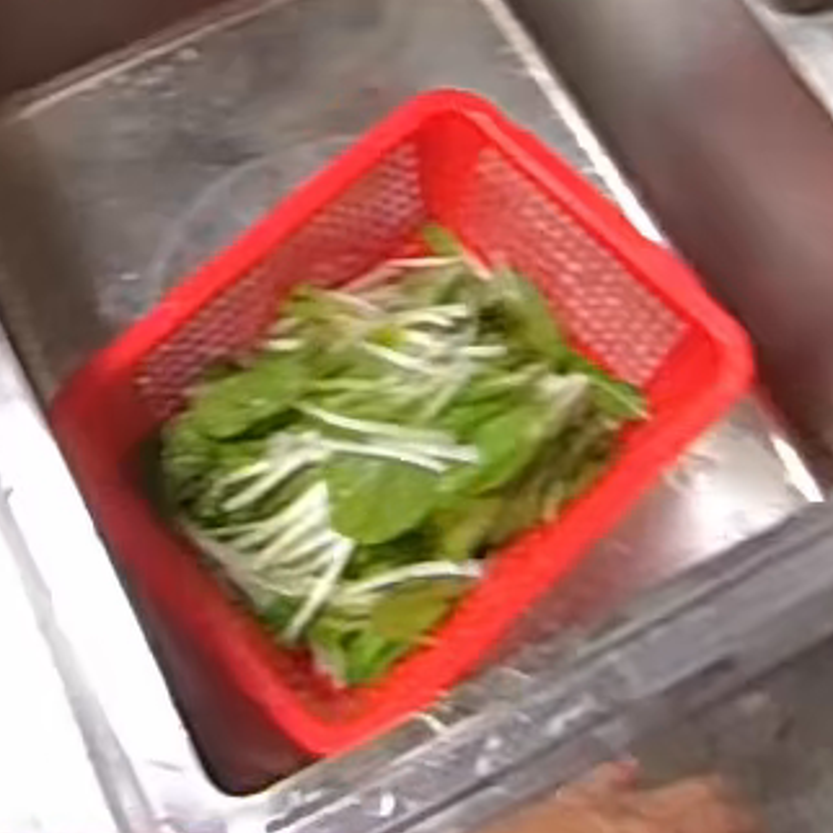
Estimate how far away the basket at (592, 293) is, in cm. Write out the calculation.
Opposite edges: (169, 629), (616, 204)
Actual size ~ 36.0 cm
Apparent size = sqrt((616 - 169)**2 + (629 - 204)**2) = 617 px
Focal length ~ 1460 px
Depth = focal length * actual size / apparent size = 1460 * 36.0 / 617 = 85.2 cm
